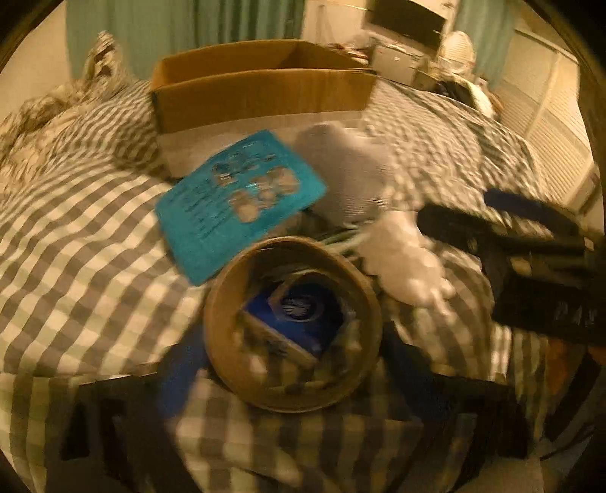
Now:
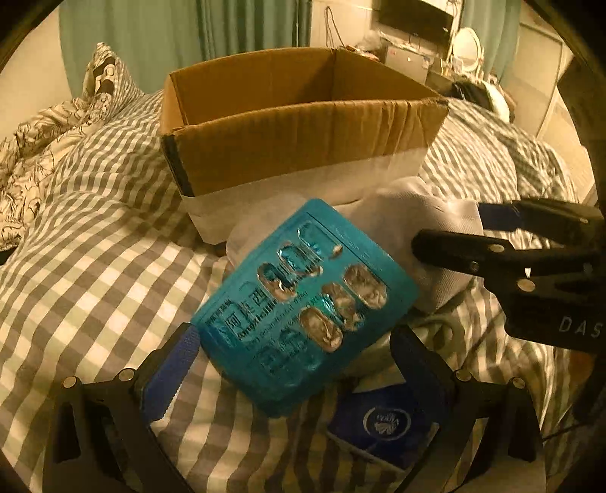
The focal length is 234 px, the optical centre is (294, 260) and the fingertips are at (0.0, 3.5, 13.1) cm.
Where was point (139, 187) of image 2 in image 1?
[127, 146]
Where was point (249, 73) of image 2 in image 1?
[225, 58]
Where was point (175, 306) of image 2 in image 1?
[138, 206]
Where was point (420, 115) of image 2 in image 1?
[348, 79]
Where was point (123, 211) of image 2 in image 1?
[114, 157]
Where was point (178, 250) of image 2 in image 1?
[150, 178]
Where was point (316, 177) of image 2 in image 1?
[265, 123]
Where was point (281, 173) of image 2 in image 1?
[237, 119]
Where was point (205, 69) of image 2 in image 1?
[189, 56]
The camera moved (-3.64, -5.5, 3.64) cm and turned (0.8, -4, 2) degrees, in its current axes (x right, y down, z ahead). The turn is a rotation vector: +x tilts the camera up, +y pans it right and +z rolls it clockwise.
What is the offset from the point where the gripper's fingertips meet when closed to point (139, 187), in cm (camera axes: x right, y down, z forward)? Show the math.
Same point in image 1: (127, 146)
Lens distortion: too large to triangulate
Depth by eye ≈ 18.5 cm
Right of the camera ≈ -15.2 cm
Down from the camera ≈ -7.1 cm
From the fingertips = (right, down, depth) − fingertips = (-15.2, -7.1, 18.5) − (0.0, 3.5, 13.1) = (-15.2, -10.6, 5.4) cm
Between the fingers? no
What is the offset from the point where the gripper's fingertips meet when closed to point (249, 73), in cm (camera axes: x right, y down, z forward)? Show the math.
Same point in image 1: (225, 58)
Lens distortion: too large to triangulate
Depth by eye ≈ 20.2 cm
Right of the camera ≈ -5.2 cm
Down from the camera ≈ -21.5 cm
From the fingertips = (right, down, depth) − fingertips = (-5.2, -21.5, 20.2) − (0.0, 3.5, 13.1) = (-5.2, -25.0, 7.1) cm
Between the fingers? no
